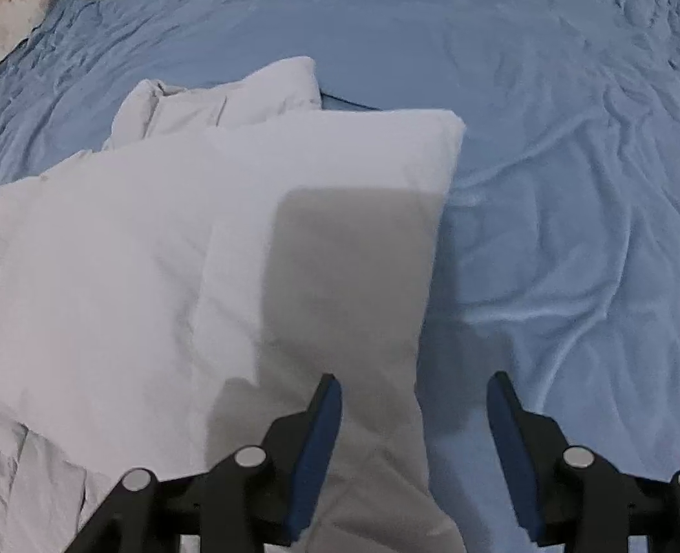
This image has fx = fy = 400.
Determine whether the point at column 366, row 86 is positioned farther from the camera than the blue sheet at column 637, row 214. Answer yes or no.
Yes.

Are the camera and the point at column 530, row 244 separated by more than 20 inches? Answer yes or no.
No.

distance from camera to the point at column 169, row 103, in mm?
277 millimetres.

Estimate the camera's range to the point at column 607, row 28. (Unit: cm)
48.6 centimetres.

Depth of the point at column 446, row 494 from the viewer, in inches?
6.9 inches.

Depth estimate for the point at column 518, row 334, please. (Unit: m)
0.217 metres.

